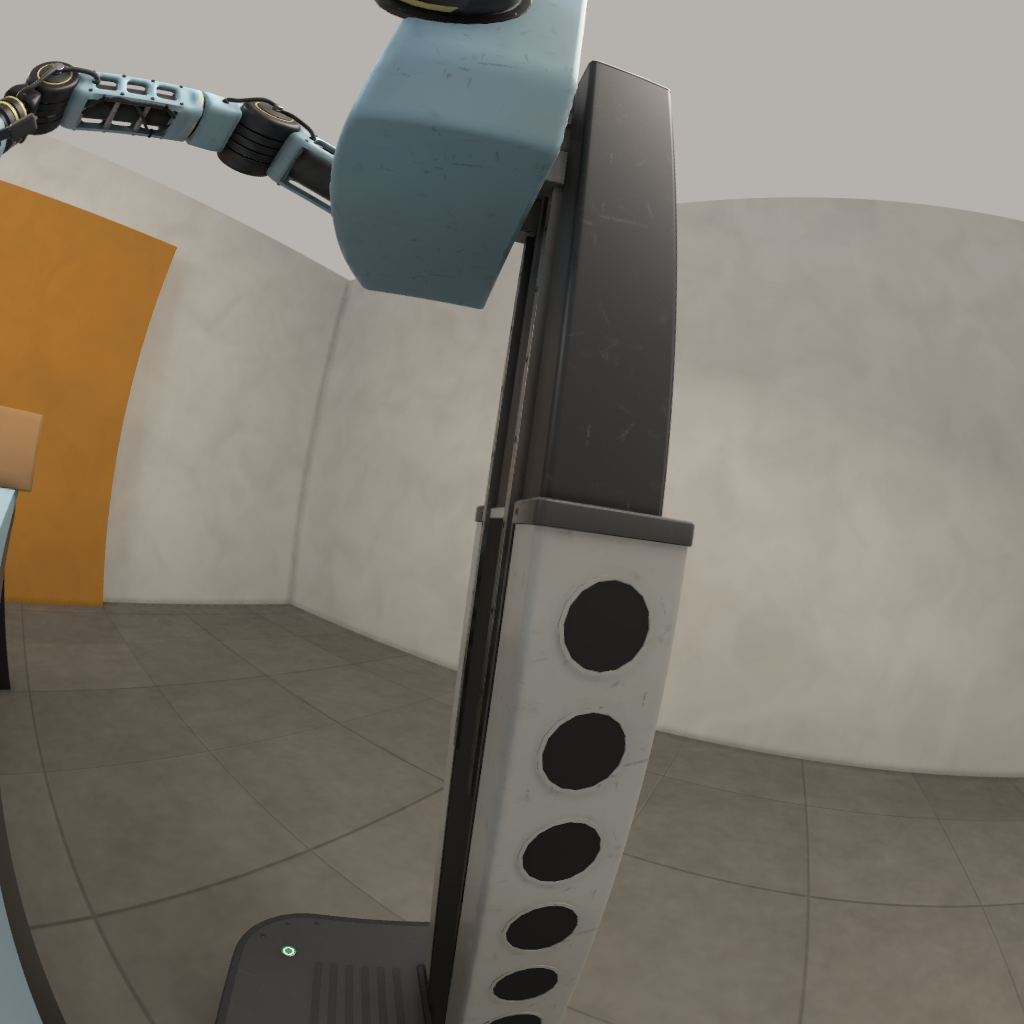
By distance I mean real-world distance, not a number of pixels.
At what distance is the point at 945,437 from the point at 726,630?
1.447 metres

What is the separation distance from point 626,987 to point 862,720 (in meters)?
1.729

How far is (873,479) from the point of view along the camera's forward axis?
1.745 metres

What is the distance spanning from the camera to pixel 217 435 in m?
3.078

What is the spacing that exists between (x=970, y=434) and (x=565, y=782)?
8.199ft

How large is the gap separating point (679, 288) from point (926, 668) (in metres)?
2.326

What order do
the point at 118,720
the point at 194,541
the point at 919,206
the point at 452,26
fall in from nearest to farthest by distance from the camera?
1. the point at 452,26
2. the point at 118,720
3. the point at 919,206
4. the point at 194,541

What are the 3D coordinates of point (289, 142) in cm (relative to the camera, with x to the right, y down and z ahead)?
(-28.4, -47.2, 43.2)

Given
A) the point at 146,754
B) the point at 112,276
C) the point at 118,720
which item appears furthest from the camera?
the point at 112,276

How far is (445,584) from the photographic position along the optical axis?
291.6 centimetres

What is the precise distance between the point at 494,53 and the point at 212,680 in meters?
2.381

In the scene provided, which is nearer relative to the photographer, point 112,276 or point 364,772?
point 364,772

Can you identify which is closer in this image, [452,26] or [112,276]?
[452,26]

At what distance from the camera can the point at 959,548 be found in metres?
1.479

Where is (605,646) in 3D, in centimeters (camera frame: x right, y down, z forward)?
(5.6, 8.1, 27.5)

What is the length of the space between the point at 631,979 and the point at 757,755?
1.520 m

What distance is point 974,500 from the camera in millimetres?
1451

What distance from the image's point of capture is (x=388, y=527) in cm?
322.9

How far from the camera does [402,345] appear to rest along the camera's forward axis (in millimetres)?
3391

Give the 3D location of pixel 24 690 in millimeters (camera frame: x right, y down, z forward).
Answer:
(-1863, 682, 1031)

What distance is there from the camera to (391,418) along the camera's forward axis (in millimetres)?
3344

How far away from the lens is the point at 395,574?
10.325 ft

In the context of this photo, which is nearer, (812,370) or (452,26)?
(452,26)
